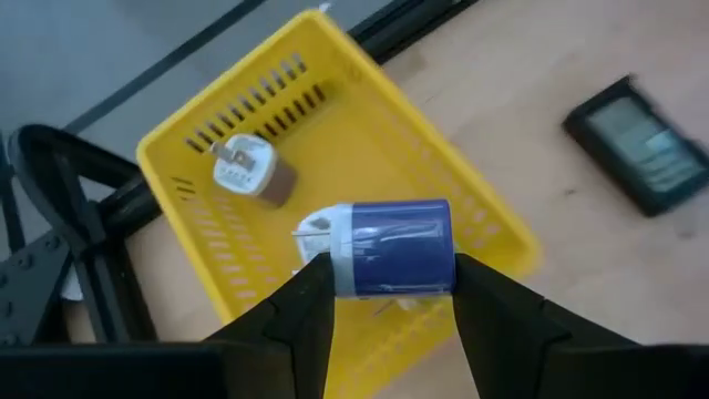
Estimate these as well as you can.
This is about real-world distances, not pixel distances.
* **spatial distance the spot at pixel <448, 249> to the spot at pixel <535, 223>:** 10.1 centimeters
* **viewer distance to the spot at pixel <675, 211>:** 16.3 centimeters
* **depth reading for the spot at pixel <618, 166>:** 16.2 centimeters
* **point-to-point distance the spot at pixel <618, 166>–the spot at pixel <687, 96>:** 5.7 centimeters
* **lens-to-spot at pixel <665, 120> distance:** 16.1 centimeters
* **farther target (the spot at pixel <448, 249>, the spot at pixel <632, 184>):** the spot at pixel <632, 184>
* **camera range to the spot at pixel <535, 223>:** 17.5 centimeters
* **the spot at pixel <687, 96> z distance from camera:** 17.4 centimeters
